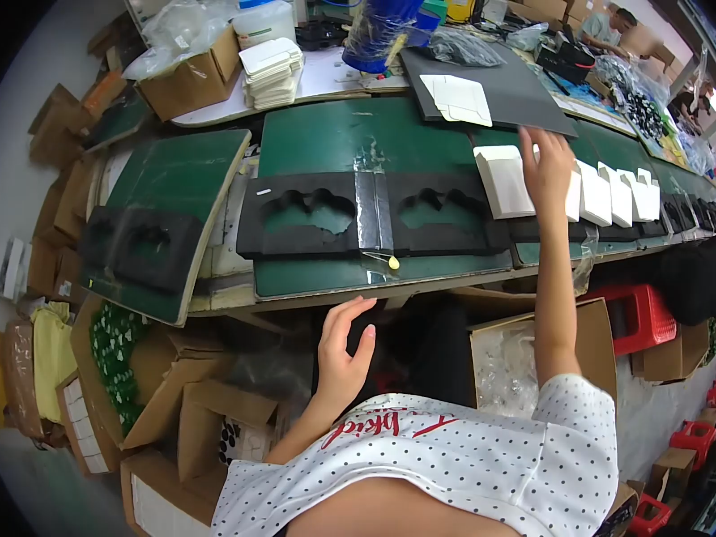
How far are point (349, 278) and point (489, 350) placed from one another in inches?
32.57

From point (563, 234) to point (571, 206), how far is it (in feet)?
0.492

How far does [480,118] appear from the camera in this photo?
1.419ft

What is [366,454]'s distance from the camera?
0.216 meters

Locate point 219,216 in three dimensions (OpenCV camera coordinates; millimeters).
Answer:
(-297, -114, 527)

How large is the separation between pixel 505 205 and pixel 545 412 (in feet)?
0.916

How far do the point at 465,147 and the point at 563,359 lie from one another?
0.396 m

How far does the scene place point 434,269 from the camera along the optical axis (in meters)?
0.380

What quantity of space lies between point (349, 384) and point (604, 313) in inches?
35.52

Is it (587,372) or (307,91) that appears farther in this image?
(587,372)

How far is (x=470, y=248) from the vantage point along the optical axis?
1.169ft

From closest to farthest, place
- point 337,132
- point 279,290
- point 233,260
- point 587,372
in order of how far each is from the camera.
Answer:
point 279,290 < point 337,132 < point 233,260 < point 587,372

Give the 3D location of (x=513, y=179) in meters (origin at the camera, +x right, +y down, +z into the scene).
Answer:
(0.229, -0.136, 0.347)

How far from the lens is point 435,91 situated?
45.8cm

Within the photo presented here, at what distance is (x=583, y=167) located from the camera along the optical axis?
1.154 feet

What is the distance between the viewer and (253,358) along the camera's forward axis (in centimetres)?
105.2

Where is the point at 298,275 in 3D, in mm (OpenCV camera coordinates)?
(-83, 10, 376)

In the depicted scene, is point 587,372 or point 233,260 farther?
point 587,372

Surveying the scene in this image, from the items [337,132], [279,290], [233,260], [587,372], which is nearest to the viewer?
[279,290]

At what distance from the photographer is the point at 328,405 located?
0.276m

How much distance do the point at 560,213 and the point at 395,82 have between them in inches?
18.01

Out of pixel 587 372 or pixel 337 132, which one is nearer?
pixel 337 132

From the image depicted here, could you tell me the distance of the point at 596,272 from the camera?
2.152 ft
